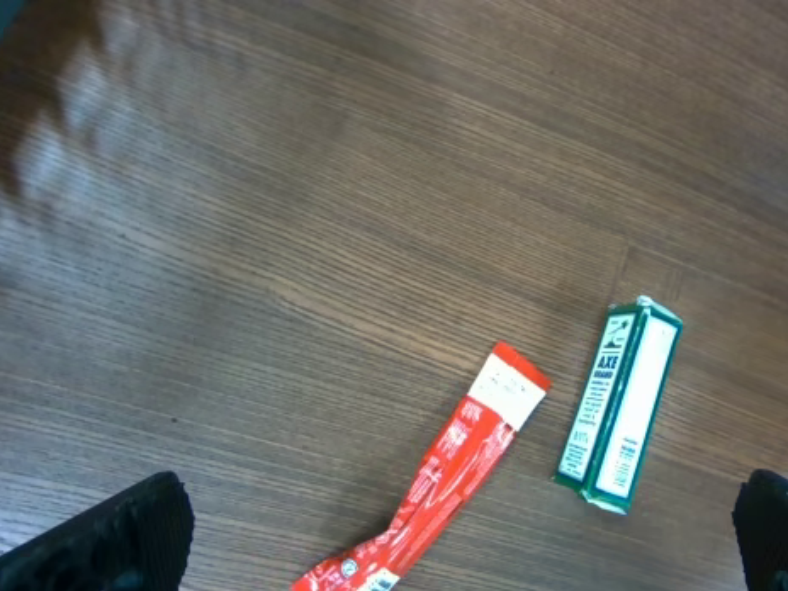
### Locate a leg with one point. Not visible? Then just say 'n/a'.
n/a

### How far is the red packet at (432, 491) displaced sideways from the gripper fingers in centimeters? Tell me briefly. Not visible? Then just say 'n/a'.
Probably 1.5 centimeters left.

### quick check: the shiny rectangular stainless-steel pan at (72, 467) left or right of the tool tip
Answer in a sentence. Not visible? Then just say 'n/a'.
n/a

